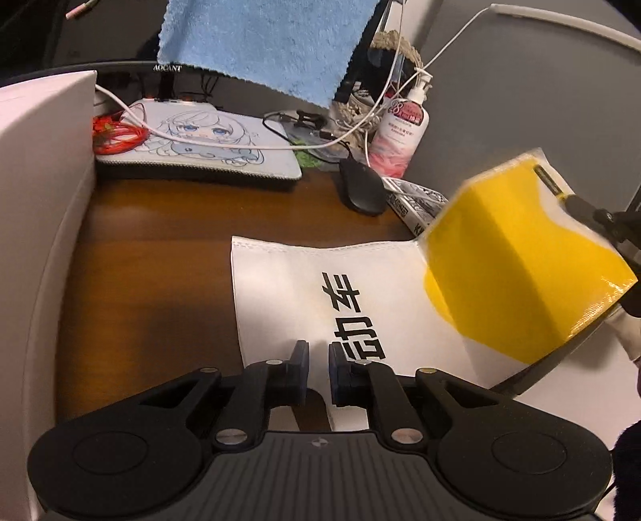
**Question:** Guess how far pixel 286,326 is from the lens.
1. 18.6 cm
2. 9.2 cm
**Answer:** 1. 18.6 cm

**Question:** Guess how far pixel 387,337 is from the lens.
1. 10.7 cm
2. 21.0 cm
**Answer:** 2. 21.0 cm

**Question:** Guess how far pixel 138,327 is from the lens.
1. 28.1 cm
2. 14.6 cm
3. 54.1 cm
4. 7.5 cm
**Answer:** 2. 14.6 cm

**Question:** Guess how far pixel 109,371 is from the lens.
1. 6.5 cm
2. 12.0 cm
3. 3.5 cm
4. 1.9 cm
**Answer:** 2. 12.0 cm

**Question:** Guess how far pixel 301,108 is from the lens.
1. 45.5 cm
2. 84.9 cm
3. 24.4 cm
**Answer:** 1. 45.5 cm

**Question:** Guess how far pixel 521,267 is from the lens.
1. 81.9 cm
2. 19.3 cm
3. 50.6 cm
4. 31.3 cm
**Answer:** 2. 19.3 cm

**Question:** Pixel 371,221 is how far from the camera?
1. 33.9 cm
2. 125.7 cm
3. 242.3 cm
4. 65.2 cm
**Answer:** 1. 33.9 cm

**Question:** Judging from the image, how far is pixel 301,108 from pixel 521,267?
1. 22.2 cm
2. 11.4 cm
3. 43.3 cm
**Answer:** 3. 43.3 cm

